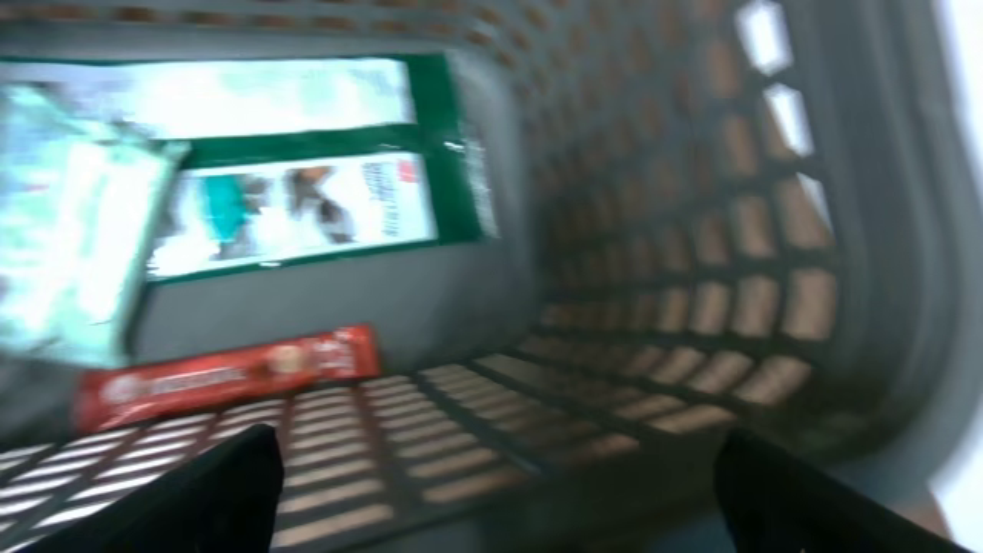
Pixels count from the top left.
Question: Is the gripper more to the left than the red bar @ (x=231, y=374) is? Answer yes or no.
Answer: no

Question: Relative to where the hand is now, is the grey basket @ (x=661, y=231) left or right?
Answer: right

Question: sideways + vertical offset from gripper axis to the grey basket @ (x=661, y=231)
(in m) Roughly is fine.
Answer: right by 0.09 m / down by 0.03 m

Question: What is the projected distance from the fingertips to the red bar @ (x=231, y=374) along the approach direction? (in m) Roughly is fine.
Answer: 0.17 m

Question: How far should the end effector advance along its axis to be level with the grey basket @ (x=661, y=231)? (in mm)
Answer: 189 mm

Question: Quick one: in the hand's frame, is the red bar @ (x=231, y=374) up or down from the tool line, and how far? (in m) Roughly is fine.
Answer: down by 0.11 m

